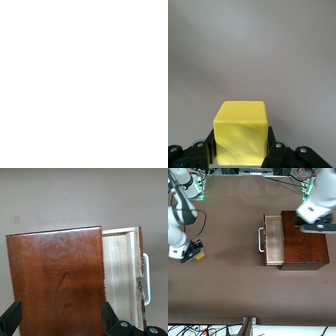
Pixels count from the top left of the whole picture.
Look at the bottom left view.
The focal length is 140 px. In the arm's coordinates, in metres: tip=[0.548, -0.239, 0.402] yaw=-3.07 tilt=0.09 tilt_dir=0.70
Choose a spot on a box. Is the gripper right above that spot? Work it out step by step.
Box: pixel (57, 276)
Going straight down, the gripper lands at: (71, 266)
Error right in the image ~ -0.039 m
Error up in the image ~ -0.026 m
Image right, in the arm's axes = (cos(yaw), sin(yaw)) = (cos(-3.07), sin(-3.07)) = (-0.997, -0.072)
Image up, in the arm's axes = (-sin(yaw), cos(yaw)) = (0.072, -0.997)
Move = error right * image right + error up * image up = -0.039 * (-0.997, -0.072) + (-0.026) * (0.072, -0.997) = (0.037, 0.029) m
Goal = tip + move = (0.548, -0.239) + (0.037, 0.029) = (0.585, -0.210) m
Length of the move = sqrt(0.037**2 + 0.029**2) = 0.047 m
Lined up (within 0.02 m)? 0.047 >= 0.02, so no
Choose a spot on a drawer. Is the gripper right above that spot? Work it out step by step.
Drawer: pixel (120, 272)
Going straight down, the gripper lands at: (71, 266)
Error right in the image ~ 0.153 m
Error up in the image ~ -0.044 m
Image right, in the arm's axes = (cos(yaw), sin(yaw)) = (cos(-3.07), sin(-3.07)) = (-0.997, -0.072)
Image up, in the arm's axes = (-sin(yaw), cos(yaw)) = (0.072, -0.997)
Move = error right * image right + error up * image up = 0.153 * (-0.997, -0.072) + (-0.044) * (0.072, -0.997) = (-0.156, 0.033) m
Goal = tip + move = (0.548, -0.239) + (-0.156, 0.033) = (0.392, -0.206) m
Length of the move = sqrt((-0.156)**2 + 0.033**2) = 0.159 m
Lined up (within 0.02 m)? 0.159 >= 0.02, so no
